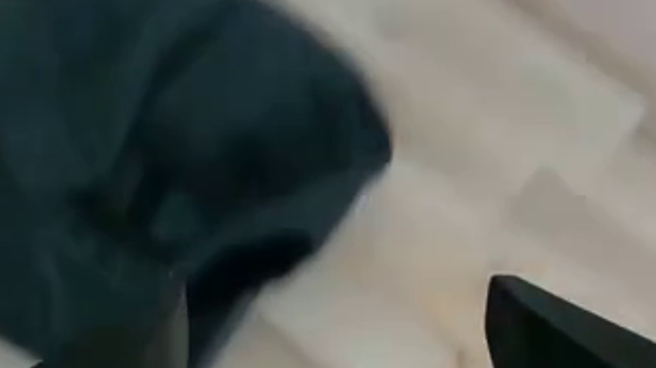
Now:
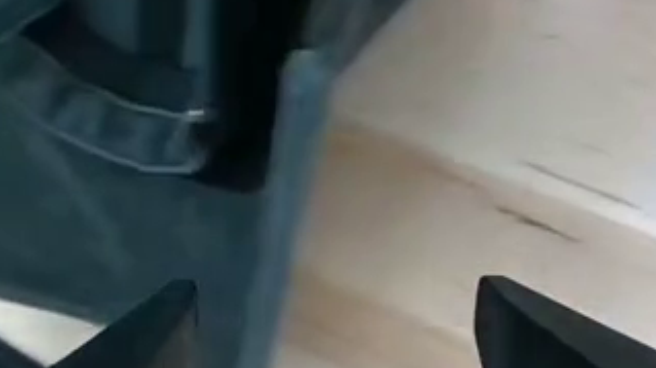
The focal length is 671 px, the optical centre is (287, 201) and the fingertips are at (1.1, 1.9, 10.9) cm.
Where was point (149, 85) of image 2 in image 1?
[132, 239]
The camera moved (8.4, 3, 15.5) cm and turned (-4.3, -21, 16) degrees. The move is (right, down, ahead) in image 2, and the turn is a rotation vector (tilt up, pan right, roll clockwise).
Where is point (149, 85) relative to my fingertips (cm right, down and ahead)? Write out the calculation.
In image 1: (132, 239)
Lens distortion: small
With the camera's turn undone = (132, 239) rotated by (4.3, 21, -16) degrees = (387, 195)
Parallax in x = 387 − 149 = 238 px
Pixels from centre = 387 − 287 = 100 px
Depth = (focal length × move right − pixels from centre × move ahead) / parallax = (671 × 8.4 − 100 × 15.5) / 238 = (5636.4 − 1550) / 238 = 4086.4 / 238 = 17.2 cm
Right of the camera = (x − centre x) × depth / focal length = (149 − 287) × 17.2 / 671 = -3.5 cm
Down from the camera = (y − centre y) × depth / focal length = (85 − 201) × 17.2 / 671 = -3.0 cm
Offset = (right, down, depth) − fingertips = (-3.5, -3.0, 17.2) − (1.1, 1.9, 10.9) = (-4.6, -4.9, 6.3) cm
Between the fingers? no
